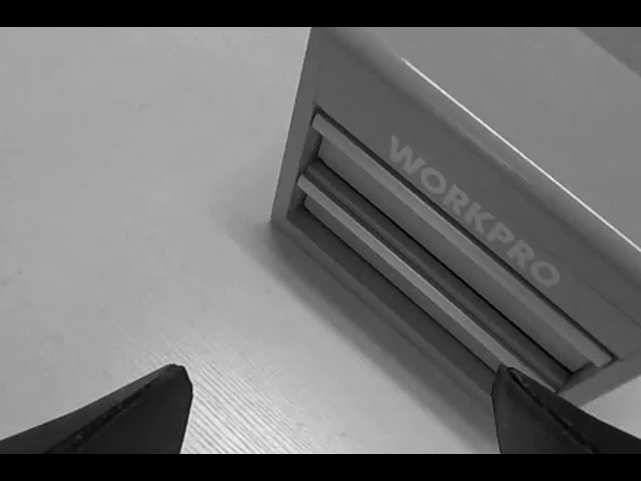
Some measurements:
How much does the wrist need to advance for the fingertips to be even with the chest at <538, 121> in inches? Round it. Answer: 8
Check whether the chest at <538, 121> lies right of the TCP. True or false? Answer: true
